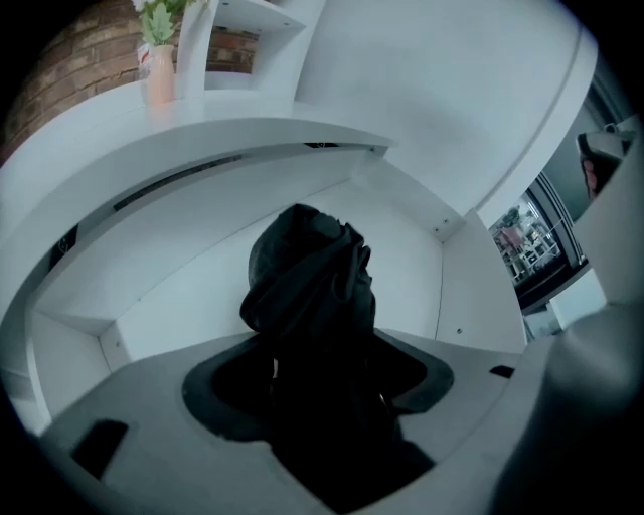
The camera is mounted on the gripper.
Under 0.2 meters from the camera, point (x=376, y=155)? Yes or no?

no

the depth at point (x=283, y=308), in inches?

3 inches

